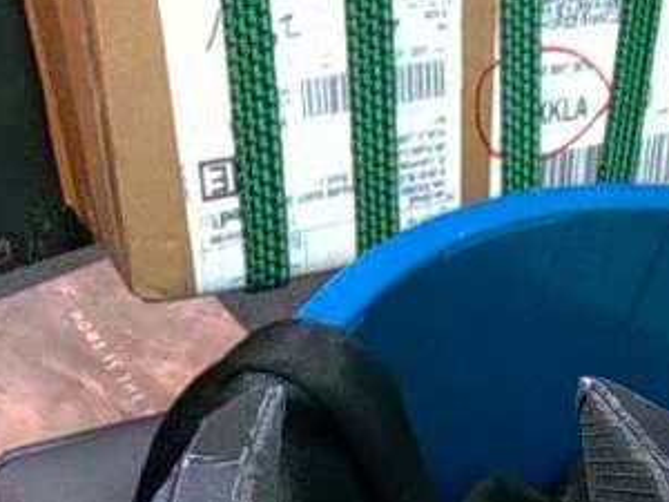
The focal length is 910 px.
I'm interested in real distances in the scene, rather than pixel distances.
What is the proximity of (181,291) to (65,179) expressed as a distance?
9.9 centimetres

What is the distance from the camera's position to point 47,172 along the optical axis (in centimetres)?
36.7

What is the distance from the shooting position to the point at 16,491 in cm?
49.4

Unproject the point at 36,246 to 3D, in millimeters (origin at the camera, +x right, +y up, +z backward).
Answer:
(-121, 1, -375)

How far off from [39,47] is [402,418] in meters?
0.206

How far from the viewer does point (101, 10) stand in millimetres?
247

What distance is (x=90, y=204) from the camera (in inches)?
12.11

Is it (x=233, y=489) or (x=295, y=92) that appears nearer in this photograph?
(x=233, y=489)

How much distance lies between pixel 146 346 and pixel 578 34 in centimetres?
83.8

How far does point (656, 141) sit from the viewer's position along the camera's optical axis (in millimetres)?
345

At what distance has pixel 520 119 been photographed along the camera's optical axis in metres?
0.312

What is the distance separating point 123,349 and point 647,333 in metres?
0.829

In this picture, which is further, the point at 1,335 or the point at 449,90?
the point at 1,335

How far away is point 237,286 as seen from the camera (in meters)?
0.288

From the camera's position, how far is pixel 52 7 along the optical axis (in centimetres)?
28.6

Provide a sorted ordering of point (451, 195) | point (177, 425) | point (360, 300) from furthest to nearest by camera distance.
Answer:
1. point (451, 195)
2. point (360, 300)
3. point (177, 425)

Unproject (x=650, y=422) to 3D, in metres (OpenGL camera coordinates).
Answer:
(0.033, -0.018, -0.095)

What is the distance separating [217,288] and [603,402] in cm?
19.5

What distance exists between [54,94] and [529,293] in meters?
0.179

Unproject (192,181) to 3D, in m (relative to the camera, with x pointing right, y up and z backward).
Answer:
(-0.041, 0.020, -0.272)

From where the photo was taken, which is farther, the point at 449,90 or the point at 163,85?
the point at 449,90

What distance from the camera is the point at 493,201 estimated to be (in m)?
0.283

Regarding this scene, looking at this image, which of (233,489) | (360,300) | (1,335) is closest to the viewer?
(233,489)
